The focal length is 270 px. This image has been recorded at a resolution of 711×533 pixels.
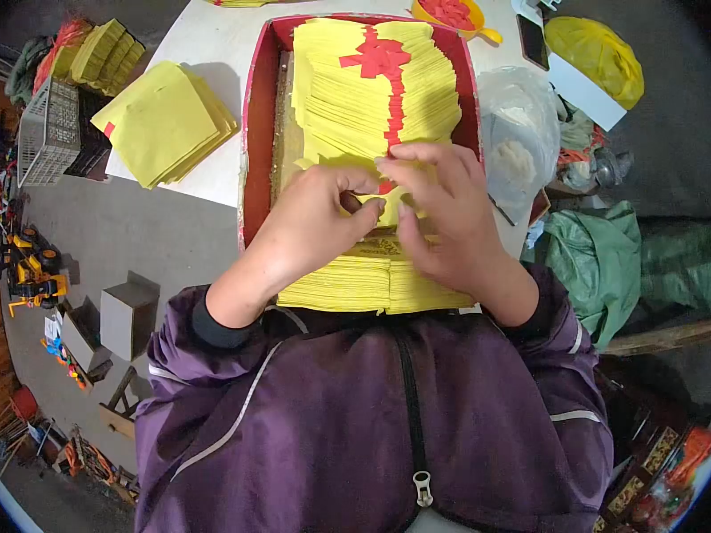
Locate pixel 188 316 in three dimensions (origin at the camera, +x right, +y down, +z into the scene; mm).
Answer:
(-155, 47, 217)

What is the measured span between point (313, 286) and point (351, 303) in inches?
1.64

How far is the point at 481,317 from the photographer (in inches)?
11.20

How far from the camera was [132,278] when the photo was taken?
1.051 meters

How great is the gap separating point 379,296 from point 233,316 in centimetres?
14.2

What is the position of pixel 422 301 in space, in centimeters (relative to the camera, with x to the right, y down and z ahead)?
(7.0, 3.6, 27.6)

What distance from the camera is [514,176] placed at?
391 mm

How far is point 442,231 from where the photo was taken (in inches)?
7.91

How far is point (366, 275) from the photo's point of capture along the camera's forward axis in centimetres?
27.1

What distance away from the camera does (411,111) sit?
25.0 centimetres

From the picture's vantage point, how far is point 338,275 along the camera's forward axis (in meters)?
0.269

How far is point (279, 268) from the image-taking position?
0.625 ft

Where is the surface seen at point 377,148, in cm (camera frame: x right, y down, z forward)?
(2.3, -12.0, 26.1)

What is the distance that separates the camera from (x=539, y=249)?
853 millimetres
